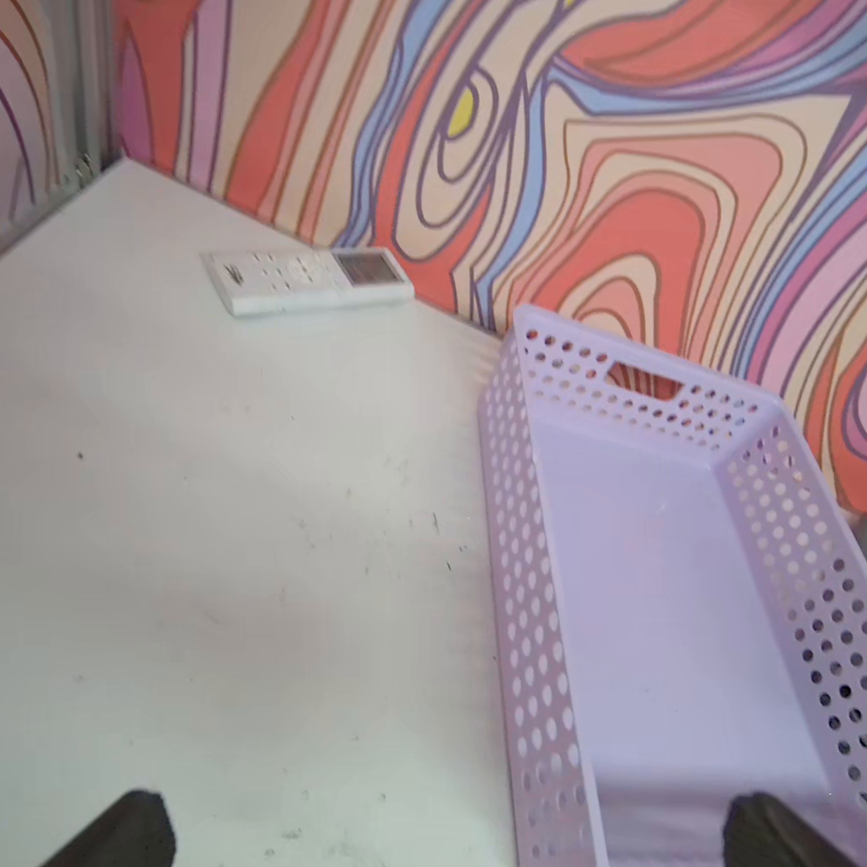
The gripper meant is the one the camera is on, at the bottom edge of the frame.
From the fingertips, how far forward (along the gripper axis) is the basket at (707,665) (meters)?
Something like 0.248m.
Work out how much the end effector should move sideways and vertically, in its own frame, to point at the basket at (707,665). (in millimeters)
It's 182mm to the right and 192mm down.
